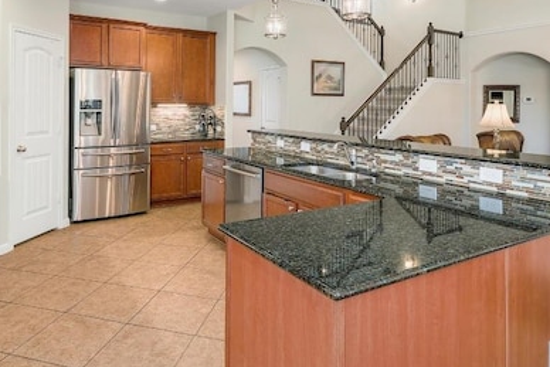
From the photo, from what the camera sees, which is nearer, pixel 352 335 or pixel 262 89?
pixel 352 335

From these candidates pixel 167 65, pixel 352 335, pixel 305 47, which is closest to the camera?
pixel 352 335

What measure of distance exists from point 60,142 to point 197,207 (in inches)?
82.1

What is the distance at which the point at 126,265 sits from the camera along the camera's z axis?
386 centimetres

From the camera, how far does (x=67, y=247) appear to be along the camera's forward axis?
4240 mm

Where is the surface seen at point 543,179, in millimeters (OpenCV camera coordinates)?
(1310, -34, 2331)

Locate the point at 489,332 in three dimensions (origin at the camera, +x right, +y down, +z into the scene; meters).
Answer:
(0.73, 0.50, 1.67)

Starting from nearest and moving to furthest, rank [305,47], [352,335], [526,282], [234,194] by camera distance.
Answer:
1. [352,335]
2. [526,282]
3. [234,194]
4. [305,47]

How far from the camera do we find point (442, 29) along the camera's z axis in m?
8.63

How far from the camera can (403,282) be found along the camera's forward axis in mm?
1389

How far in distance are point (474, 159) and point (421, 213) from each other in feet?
2.27

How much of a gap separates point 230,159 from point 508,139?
17.4 feet

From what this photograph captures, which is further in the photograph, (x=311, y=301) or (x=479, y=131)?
(x=479, y=131)

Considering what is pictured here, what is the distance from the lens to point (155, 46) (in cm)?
585

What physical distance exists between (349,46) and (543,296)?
7.05 meters

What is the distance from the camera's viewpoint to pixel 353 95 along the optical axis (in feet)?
27.9

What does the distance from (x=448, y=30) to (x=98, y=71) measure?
6667 millimetres

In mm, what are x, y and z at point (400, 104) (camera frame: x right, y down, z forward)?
(2280, -1488, 8310)

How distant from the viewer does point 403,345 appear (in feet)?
4.62

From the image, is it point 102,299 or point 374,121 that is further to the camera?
point 374,121

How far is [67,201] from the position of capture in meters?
4.92

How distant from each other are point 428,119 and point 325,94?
6.11ft

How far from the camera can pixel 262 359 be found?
158 cm
